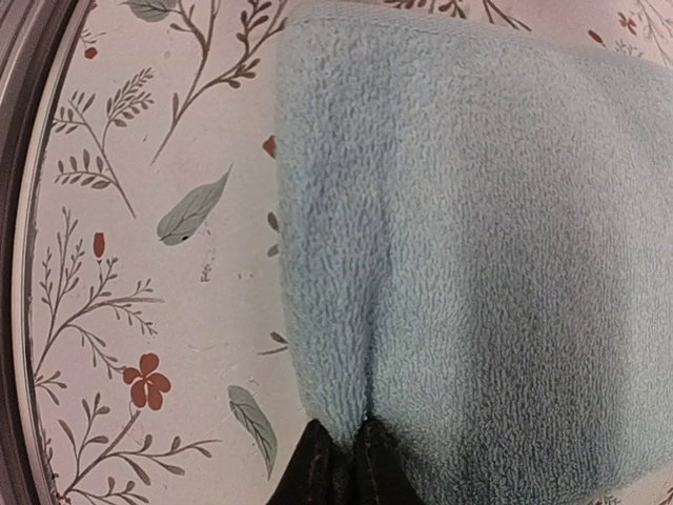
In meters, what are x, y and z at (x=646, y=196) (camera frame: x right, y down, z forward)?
(0.108, -0.019, 0.092)

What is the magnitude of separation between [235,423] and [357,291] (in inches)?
2.26

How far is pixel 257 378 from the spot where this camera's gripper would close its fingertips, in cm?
3.0

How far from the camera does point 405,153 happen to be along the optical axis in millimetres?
90

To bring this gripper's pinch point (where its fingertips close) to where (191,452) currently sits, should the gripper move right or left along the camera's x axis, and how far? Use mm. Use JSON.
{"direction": "left", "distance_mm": 49}

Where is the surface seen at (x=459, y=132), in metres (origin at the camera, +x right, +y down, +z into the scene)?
(0.033, -0.033, 0.092)

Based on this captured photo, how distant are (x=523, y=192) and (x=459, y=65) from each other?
0.140 feet

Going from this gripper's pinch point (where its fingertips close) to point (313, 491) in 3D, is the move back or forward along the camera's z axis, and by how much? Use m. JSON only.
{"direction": "back", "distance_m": 0.033}

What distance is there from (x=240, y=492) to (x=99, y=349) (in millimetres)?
67

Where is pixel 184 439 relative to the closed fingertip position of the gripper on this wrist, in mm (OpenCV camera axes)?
(-51, 8, 3)

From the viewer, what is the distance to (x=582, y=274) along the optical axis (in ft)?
0.29

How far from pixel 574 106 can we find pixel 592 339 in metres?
0.07

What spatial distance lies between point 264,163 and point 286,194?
24 millimetres

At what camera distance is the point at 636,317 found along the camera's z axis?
86 millimetres

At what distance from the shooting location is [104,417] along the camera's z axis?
0.319ft

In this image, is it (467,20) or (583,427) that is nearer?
(583,427)

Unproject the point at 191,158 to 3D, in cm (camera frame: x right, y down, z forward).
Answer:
(-4.7, -2.9, 10.7)

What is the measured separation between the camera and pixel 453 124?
92 millimetres

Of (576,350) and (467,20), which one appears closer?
(576,350)

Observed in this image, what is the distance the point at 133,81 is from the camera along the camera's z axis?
0.11 meters

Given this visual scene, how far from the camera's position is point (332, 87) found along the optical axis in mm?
91

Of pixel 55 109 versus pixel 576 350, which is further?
pixel 55 109

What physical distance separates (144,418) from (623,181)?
17.7 cm

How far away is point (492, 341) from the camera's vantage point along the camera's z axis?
0.09 meters

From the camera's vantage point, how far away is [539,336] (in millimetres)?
85
